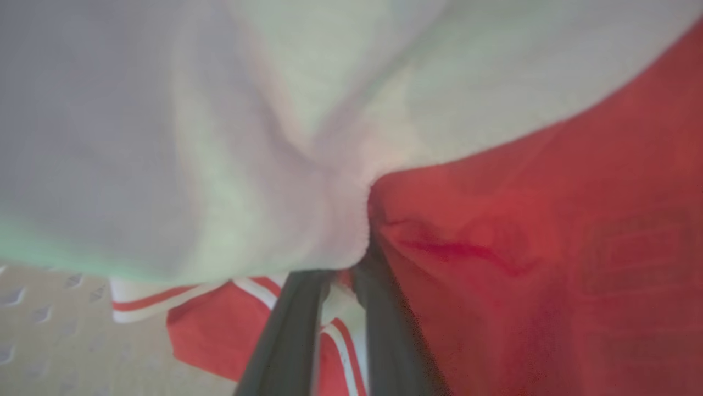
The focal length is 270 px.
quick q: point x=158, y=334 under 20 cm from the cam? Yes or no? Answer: yes
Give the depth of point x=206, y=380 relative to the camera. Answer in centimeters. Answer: 14.5 cm
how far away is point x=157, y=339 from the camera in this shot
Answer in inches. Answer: 5.6 in
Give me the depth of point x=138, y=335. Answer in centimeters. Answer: 13.9 cm
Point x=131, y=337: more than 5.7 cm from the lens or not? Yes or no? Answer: yes
